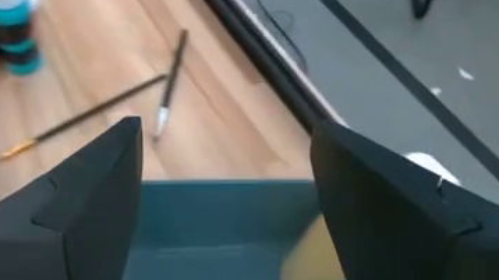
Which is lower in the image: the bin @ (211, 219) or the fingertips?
the bin @ (211, 219)

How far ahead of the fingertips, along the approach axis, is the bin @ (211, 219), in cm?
16.1

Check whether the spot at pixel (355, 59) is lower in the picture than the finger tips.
no

